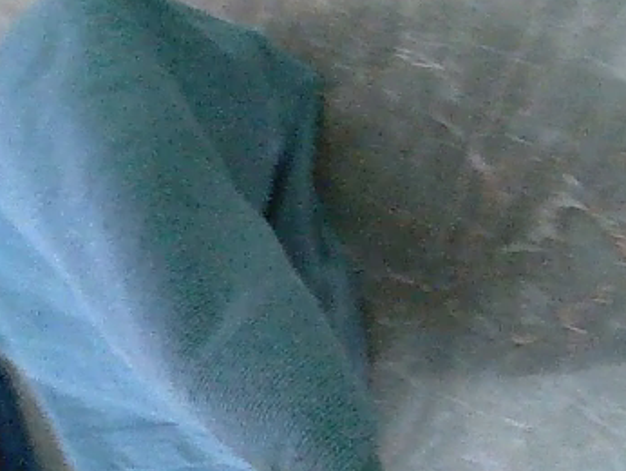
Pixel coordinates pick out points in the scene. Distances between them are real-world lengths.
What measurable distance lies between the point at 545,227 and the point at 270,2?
0.138 meters

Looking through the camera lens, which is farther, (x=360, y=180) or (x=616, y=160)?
(x=360, y=180)

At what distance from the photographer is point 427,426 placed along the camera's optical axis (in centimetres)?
26.5

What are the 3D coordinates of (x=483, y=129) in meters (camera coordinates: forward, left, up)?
(0.227, -0.055, 0.034)

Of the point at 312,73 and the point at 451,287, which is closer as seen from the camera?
the point at 451,287

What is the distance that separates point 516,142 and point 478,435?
0.347 feet

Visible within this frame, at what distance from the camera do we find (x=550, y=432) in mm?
231

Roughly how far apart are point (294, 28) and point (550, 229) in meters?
0.124

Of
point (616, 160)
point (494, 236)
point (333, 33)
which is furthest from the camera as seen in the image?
point (333, 33)

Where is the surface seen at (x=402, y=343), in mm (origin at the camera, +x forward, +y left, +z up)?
(266, -34, -41)

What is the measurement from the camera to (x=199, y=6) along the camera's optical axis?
0.305 meters

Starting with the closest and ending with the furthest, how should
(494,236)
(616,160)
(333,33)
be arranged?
1. (616,160)
2. (494,236)
3. (333,33)

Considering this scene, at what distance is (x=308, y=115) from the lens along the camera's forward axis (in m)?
0.268

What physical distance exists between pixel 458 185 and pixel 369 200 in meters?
0.038

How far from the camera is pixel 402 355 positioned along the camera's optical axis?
26.7 cm

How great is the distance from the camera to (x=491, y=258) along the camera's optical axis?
0.768ft

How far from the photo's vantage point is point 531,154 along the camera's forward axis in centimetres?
21.8

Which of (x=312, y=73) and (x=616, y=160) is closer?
(x=616, y=160)

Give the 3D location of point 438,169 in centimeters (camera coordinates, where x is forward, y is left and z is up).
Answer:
(24.2, -4.3, 2.2)

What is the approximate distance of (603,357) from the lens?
0.214m

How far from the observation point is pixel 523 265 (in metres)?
0.226

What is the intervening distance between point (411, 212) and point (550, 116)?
0.061m
